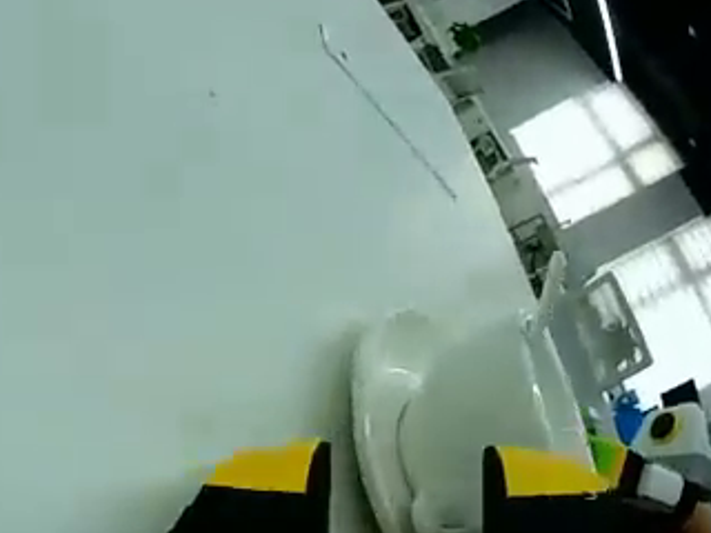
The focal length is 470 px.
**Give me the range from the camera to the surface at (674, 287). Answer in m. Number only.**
3.877

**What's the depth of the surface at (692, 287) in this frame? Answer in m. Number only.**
3.766

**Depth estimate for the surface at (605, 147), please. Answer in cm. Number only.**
470.6

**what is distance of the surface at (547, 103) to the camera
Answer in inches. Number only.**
206.9

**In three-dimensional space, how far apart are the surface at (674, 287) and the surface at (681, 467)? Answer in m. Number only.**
4.672

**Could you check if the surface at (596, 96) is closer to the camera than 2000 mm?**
no

